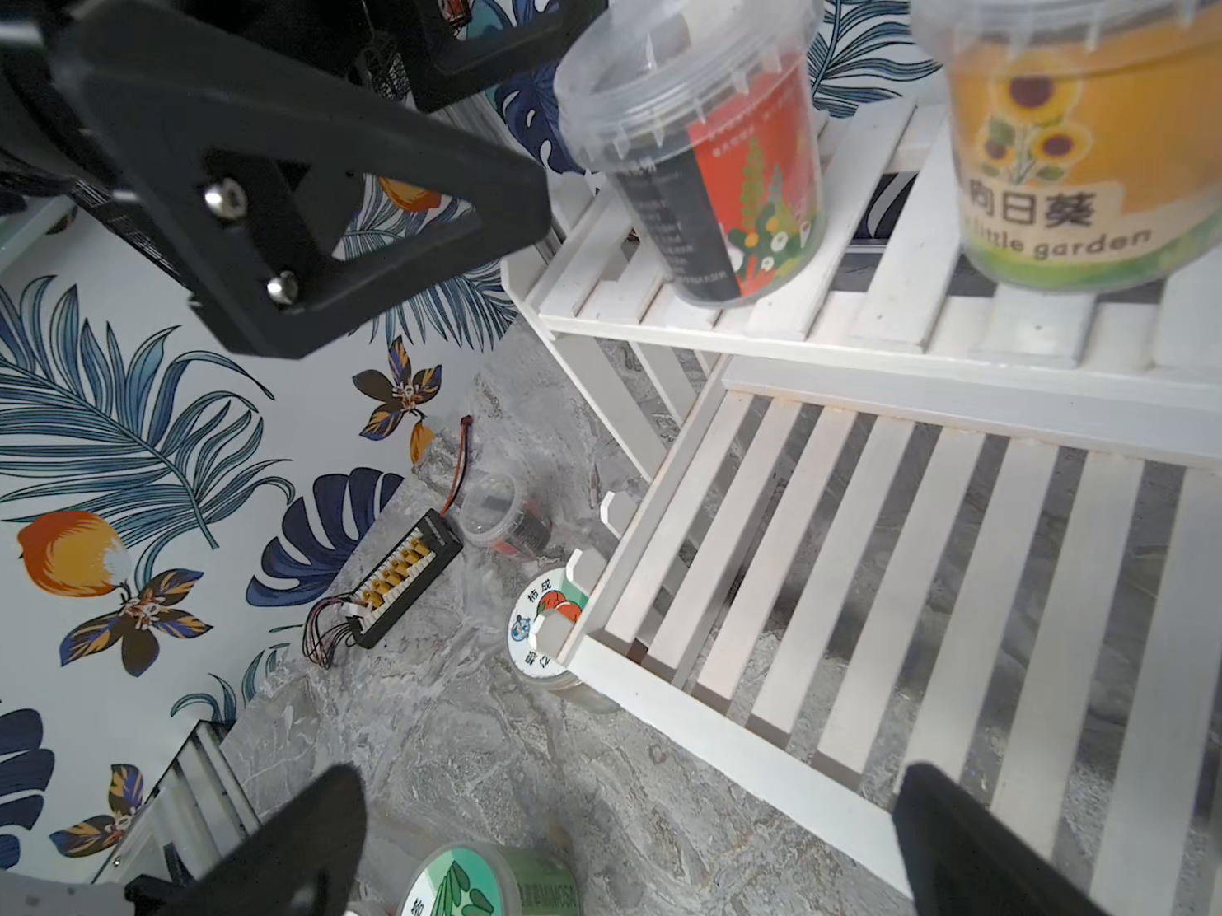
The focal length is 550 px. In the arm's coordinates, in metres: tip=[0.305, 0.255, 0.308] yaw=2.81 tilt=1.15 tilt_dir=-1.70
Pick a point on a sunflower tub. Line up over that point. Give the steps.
Sunflower tub: pixel (1120, 108)
Going straight down, the gripper lands at: (857, 893)
Gap right in the image ≈ 0.101 m
Gap up in the image ≈ 0.088 m
Image right, in the arm's axes = (cos(yaw), sin(yaw)) = (cos(2.81), sin(2.81)) = (-0.946, 0.326)
Image up, in the arm's axes = (-sin(yaw), cos(yaw)) = (-0.326, -0.946)
Move = gap right * image right + gap up * image up = 0.101 * (-0.946, 0.326) + 0.088 * (-0.326, -0.946) = (-0.124, -0.050) m
Goal = tip + move = (0.305, 0.255) + (-0.124, -0.050) = (0.181, 0.205) m
Length of the move = sqrt((-0.124)^2 + (-0.050)^2) = 0.134 m
Lined up before the move (within 0.02 m)? 0.134 >= 0.02, so no
